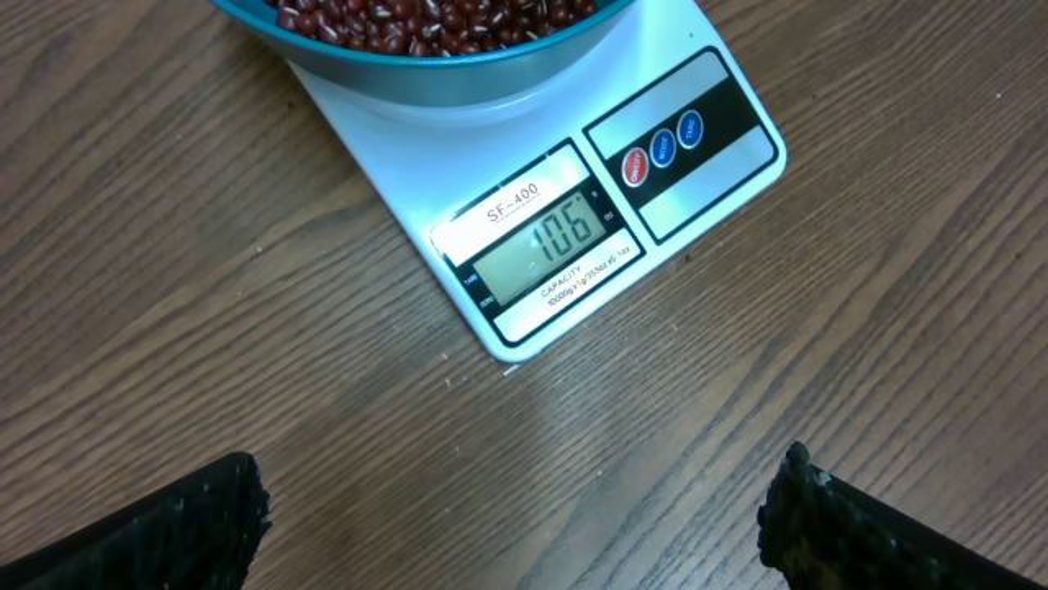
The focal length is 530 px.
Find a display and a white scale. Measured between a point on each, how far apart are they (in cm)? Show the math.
Display: pixel (551, 240), depth ≈ 20.9 cm
White scale: pixel (551, 187), depth ≈ 20.9 cm
Offset across the image ≈ 2.1 cm
Depth offset = 20.9 - 20.9 = 0.0 cm
Total distance = √(offset across the image² + depth offset²) = √(2.1² + 0.0²) = 2.1 cm
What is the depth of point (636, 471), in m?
0.222
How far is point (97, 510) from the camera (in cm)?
20.3
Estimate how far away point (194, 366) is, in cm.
21.1
